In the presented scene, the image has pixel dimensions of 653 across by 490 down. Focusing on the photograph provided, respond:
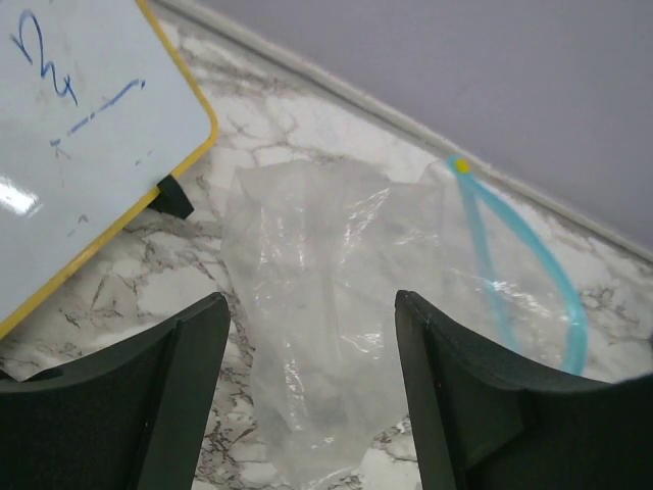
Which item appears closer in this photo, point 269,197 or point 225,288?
point 225,288

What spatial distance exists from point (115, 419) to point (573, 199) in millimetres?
639

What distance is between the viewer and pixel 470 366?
0.255ft

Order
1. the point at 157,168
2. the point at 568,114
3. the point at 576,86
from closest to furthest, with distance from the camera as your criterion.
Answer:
the point at 157,168, the point at 576,86, the point at 568,114

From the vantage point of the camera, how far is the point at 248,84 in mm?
390

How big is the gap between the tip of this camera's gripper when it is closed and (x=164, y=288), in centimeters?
17.4

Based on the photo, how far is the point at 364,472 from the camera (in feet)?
0.97

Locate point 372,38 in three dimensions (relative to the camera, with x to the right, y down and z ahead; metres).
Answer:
(0.044, -0.218, 0.408)

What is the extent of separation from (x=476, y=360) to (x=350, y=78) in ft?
1.42

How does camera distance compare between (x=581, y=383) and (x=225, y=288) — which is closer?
(x=581, y=383)

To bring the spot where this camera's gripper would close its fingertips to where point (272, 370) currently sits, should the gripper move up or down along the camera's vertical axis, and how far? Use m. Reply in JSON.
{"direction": "down", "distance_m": 0.070}

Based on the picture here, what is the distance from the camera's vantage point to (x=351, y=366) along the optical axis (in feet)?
1.06

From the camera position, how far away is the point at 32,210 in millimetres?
221

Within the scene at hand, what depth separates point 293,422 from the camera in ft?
0.94

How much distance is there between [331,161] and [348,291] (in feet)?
0.44

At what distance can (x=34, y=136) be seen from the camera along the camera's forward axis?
222 mm

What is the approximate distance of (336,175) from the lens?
396 millimetres

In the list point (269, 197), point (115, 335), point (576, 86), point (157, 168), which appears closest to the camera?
point (115, 335)

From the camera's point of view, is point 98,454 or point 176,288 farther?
point 176,288

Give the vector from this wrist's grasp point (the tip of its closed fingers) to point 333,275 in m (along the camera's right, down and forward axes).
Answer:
(0.010, 0.003, 0.201)

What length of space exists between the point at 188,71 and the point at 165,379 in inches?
10.79

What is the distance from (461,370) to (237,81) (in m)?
0.38

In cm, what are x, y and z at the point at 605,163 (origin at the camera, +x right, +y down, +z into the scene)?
(34.8, -10.9, 50.0)

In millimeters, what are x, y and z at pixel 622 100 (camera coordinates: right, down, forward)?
(311, -159, 420)

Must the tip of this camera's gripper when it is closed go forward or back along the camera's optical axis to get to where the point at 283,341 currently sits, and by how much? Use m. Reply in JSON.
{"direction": "forward", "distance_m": 0.158}

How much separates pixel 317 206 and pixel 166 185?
0.14 m

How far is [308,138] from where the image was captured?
0.40m
